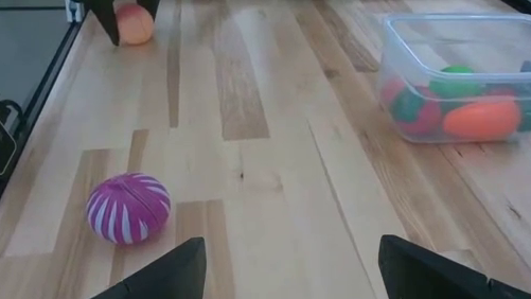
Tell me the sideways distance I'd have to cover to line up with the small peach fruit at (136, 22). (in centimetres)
left: 17 centimetres

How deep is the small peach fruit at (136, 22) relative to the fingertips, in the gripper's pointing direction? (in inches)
15 inches

